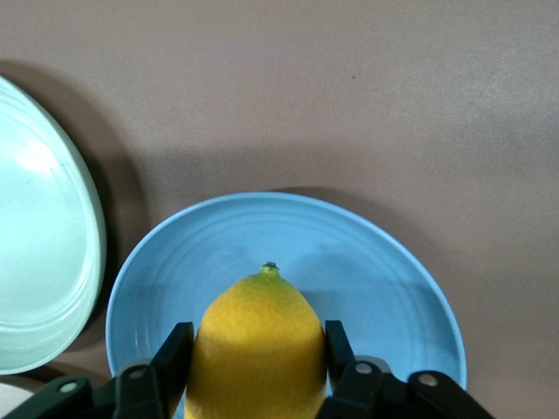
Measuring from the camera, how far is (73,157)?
0.649 ft

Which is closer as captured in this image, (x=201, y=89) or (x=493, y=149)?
(x=493, y=149)

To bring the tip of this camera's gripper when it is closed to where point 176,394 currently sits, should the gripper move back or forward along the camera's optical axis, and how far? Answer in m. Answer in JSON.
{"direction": "back", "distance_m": 0.036}

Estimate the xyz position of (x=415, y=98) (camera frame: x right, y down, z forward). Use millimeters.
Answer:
(65, -55, 165)

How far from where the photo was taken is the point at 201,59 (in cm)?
18.1

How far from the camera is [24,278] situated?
0.227 metres

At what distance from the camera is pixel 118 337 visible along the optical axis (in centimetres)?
20.4

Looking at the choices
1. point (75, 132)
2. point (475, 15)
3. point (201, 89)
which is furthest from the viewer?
point (75, 132)

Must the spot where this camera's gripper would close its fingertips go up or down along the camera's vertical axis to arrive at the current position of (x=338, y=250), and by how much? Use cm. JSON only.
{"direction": "up", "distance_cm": 3.9}

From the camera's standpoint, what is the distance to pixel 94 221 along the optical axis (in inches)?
7.77

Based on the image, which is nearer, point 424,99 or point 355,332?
point 424,99

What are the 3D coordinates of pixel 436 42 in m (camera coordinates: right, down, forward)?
(0.073, -0.080, 0.158)

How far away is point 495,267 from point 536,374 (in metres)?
0.066

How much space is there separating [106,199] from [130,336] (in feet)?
0.282

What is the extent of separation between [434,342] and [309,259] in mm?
76

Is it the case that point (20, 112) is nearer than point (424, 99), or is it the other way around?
point (424, 99)

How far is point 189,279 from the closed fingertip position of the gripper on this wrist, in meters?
0.059

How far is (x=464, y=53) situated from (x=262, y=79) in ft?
0.321

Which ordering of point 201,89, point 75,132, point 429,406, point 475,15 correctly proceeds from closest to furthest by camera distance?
1. point 429,406
2. point 475,15
3. point 201,89
4. point 75,132

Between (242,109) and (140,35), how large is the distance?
0.071m

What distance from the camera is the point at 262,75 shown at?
176 mm

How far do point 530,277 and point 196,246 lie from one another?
0.584ft

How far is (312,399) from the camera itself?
12.8cm

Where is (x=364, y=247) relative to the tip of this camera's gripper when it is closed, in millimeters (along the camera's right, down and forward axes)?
(53, -41, 7)

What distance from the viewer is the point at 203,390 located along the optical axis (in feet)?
0.410

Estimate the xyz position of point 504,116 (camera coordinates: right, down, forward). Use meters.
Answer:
(0.106, -0.045, 0.159)

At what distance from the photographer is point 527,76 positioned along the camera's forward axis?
154 millimetres
